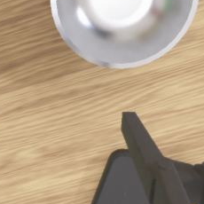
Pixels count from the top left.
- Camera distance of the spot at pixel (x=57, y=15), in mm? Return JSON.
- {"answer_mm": 175}
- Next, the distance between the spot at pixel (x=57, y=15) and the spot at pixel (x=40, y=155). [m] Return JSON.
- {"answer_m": 0.111}
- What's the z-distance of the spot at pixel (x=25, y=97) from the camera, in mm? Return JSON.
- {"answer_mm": 220}
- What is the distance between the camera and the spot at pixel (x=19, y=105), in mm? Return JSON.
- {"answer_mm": 222}
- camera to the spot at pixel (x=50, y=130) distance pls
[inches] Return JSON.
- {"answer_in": 9.2}
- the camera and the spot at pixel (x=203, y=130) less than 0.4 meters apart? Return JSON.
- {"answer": true}
